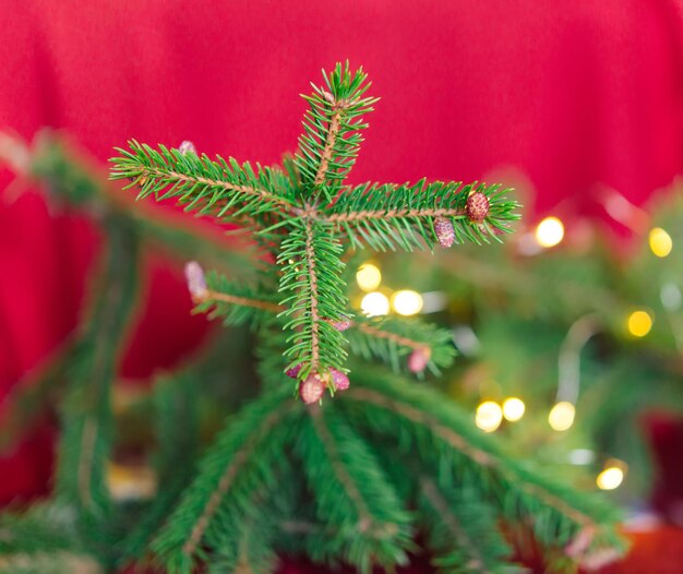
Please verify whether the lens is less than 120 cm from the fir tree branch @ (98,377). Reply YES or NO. YES
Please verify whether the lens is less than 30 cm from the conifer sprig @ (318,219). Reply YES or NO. NO
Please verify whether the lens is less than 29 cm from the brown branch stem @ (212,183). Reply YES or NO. NO
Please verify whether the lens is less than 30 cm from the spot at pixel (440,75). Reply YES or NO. NO
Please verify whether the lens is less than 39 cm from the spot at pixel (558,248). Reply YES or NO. NO
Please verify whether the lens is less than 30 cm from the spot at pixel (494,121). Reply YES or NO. NO
